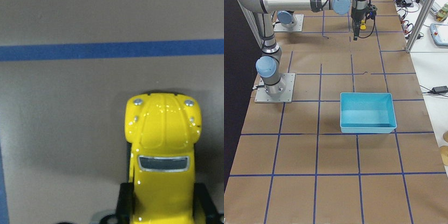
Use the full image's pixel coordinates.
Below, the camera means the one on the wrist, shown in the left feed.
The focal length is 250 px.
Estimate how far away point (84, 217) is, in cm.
18.6
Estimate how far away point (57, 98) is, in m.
0.173
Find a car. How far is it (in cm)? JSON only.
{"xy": [163, 149], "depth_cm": 14.4}
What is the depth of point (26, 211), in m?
0.185
